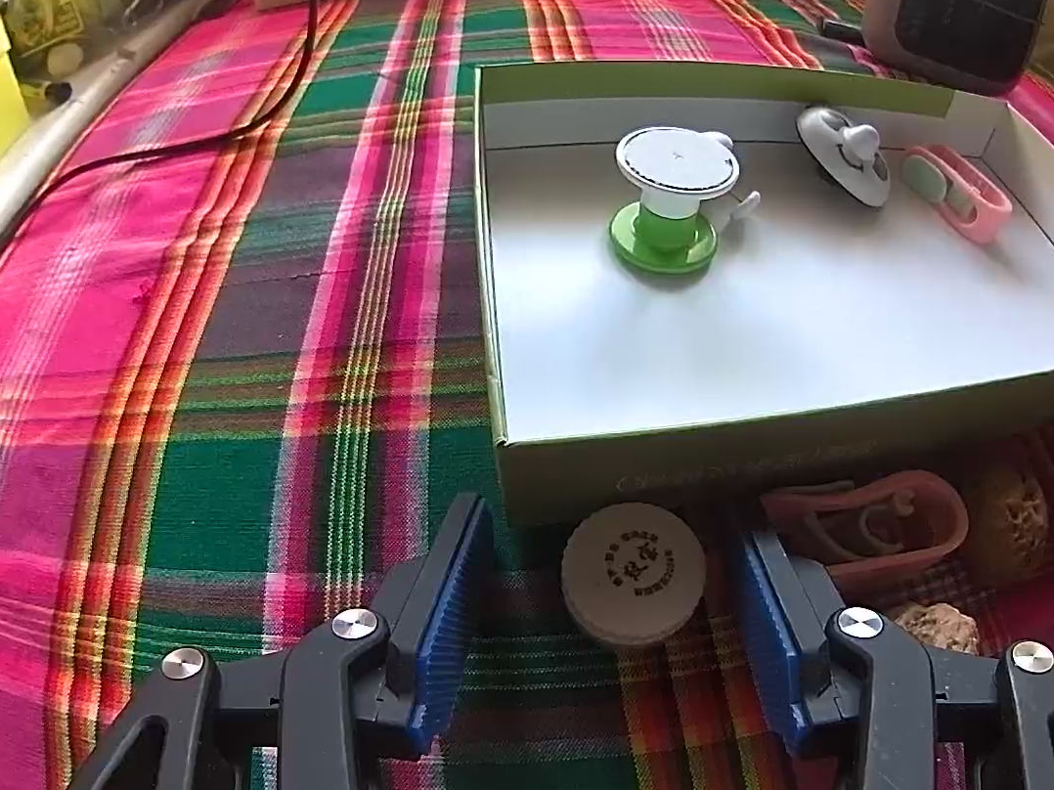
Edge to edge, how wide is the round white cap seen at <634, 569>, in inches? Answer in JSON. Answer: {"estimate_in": 1.0}
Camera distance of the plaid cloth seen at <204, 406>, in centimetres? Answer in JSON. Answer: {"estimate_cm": 13.7}
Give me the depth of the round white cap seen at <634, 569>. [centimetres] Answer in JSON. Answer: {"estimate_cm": 10.4}
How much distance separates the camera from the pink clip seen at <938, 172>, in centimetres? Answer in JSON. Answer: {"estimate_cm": 20.4}
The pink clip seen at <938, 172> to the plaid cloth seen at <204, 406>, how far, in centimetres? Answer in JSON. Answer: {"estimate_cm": 26.3}
